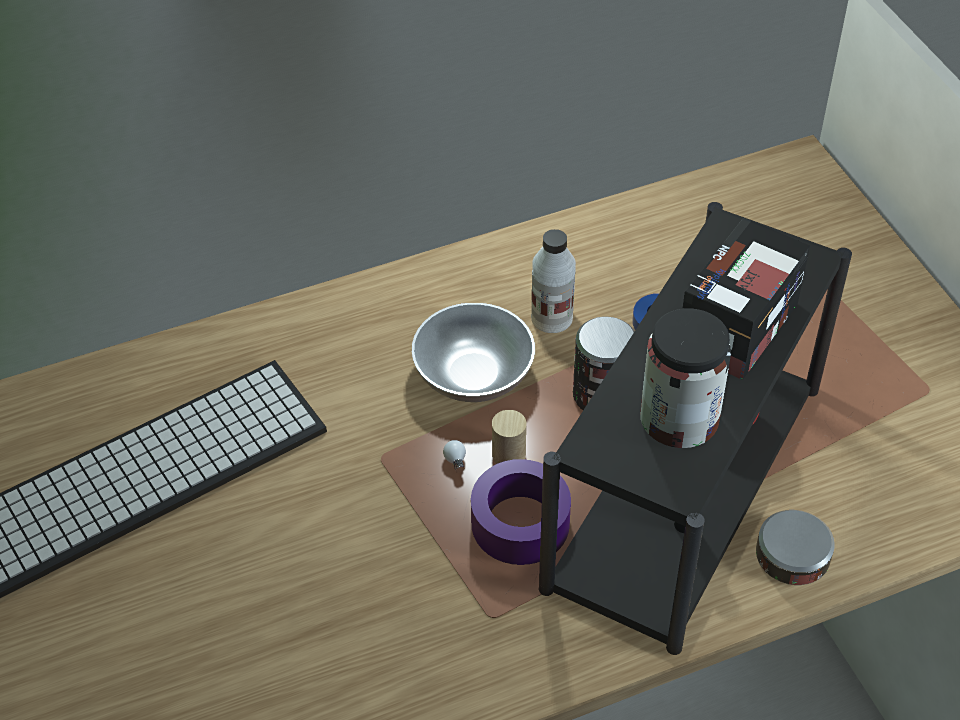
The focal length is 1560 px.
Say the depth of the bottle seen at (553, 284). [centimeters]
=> 194
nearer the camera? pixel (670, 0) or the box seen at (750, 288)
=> box seen at (750, 288)
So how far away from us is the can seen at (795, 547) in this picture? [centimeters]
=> 175
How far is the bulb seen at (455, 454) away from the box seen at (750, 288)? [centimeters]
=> 44
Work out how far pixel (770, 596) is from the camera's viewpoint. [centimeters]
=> 175
